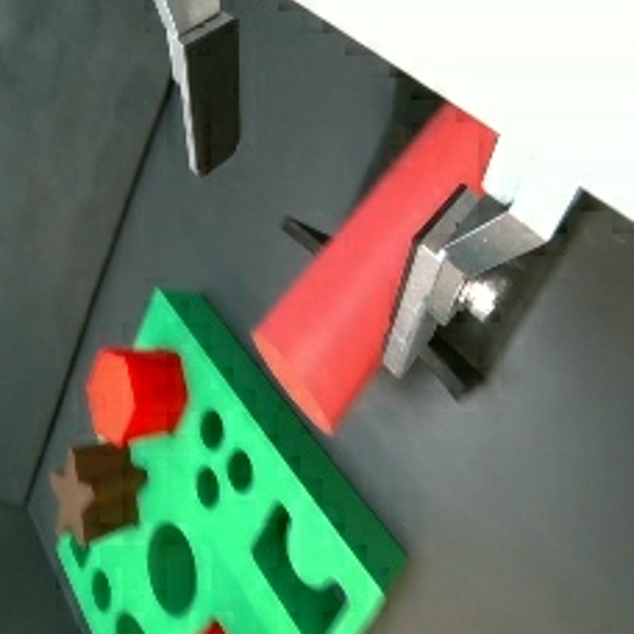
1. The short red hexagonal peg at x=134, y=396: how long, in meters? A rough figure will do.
About 0.07 m.
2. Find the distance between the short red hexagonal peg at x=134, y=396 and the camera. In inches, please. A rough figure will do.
About 11 in.
